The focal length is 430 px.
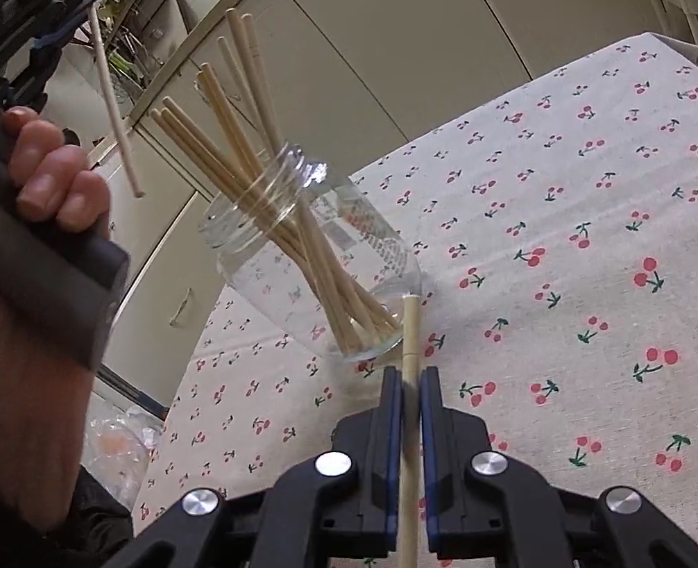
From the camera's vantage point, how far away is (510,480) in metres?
0.070

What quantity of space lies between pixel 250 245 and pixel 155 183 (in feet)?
4.390

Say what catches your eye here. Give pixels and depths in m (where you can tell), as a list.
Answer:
- clear glass jar (312, 255)
- cherry-print tablecloth (652, 241): 0.157 m

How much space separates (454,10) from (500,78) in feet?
0.655

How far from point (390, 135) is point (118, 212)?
2.857ft

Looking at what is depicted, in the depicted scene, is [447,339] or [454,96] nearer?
[447,339]

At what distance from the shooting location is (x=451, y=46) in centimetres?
85.6

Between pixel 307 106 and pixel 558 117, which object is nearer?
pixel 558 117

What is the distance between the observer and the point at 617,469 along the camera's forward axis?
11.5cm

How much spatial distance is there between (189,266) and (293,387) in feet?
3.954

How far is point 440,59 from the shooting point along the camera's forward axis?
0.892 metres

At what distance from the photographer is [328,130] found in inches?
45.31

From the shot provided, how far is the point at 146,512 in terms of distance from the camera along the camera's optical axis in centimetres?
30.0

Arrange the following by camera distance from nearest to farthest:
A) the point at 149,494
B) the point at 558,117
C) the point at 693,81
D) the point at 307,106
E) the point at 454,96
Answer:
the point at 693,81 < the point at 558,117 < the point at 149,494 < the point at 454,96 < the point at 307,106

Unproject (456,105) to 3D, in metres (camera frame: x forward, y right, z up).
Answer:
(0.978, 0.257, 0.448)

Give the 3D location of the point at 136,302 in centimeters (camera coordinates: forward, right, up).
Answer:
(119.6, -65.6, -5.7)

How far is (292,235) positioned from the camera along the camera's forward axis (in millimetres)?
195

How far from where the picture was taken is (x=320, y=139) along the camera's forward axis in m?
1.182
